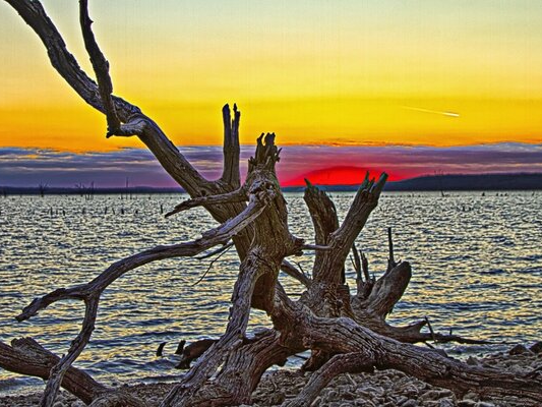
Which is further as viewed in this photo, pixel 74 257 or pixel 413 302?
pixel 74 257

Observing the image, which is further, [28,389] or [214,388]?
[28,389]

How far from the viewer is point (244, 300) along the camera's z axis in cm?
674

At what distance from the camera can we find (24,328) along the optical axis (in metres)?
17.9

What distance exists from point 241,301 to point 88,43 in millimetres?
2795

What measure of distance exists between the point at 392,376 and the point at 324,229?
244 cm

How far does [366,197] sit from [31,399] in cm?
580

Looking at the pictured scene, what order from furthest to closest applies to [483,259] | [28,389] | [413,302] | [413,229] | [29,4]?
[413,229] > [483,259] > [413,302] > [28,389] > [29,4]

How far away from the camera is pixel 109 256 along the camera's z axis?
40.5 metres

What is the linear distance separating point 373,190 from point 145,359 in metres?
6.90

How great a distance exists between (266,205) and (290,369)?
653cm

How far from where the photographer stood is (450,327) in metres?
18.0

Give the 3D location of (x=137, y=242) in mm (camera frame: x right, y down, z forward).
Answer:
(-9831, 2889, 53327)

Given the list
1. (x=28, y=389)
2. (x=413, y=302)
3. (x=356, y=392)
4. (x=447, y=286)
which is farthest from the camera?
(x=447, y=286)

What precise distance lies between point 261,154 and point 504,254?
114ft

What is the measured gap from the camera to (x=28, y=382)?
12986 millimetres

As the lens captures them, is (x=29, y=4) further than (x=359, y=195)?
No

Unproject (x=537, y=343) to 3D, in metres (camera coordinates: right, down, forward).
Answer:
(5.07, 2.66, 13.79)

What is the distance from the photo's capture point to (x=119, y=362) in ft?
47.4

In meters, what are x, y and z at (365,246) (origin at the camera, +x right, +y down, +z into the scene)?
(6.01, 2.75, 46.00)

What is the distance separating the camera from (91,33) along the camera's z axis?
5.09 metres

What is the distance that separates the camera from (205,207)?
297 inches

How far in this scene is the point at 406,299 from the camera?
73.9 feet
